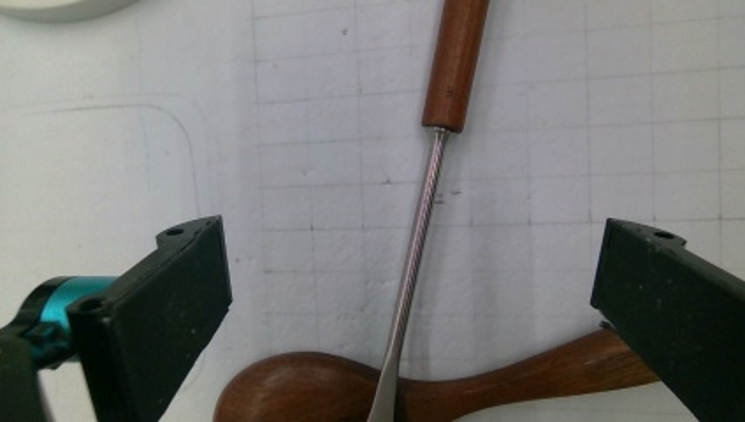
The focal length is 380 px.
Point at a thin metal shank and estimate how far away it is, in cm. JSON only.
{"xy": [383, 405], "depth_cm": 15.8}
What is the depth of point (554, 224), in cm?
15.8
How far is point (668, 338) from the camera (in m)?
0.07
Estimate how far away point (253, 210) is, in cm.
17.7
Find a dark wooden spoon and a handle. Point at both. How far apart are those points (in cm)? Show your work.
Dark wooden spoon: at (303, 387), depth ≈ 16.5 cm
Handle: at (441, 109), depth ≈ 14.8 cm
Difference across the image ≈ 12.9 cm
Depth difference = 16.5 − 14.8 = 1.7 cm
Distance = √(difference across the image² + depth difference²) = √(12.9² + 1.7²) = 13.0 cm
